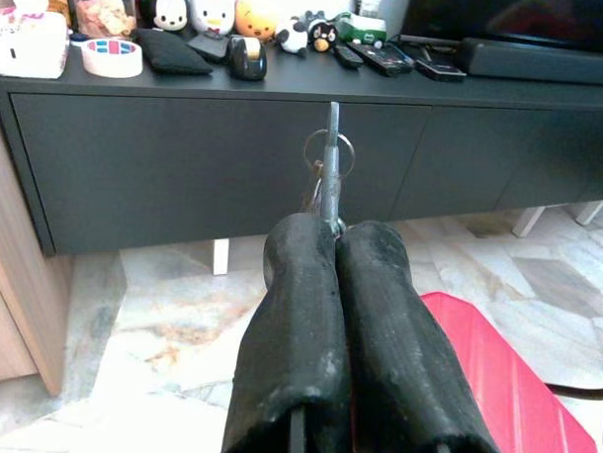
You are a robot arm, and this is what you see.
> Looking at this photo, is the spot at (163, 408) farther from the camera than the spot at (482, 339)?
Yes
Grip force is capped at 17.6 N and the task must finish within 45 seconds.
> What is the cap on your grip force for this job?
17.6 N
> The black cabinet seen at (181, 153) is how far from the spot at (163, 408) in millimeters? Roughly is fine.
498
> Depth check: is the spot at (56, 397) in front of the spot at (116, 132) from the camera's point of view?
No
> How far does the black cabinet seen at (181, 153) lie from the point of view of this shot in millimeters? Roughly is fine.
703
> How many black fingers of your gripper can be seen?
Two black gripper fingers can be seen.
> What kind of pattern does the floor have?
The floor has a pale, marble-like pattern with grey and brownish patches.
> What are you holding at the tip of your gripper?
I am holding a thin silver metal object with a ring on it.
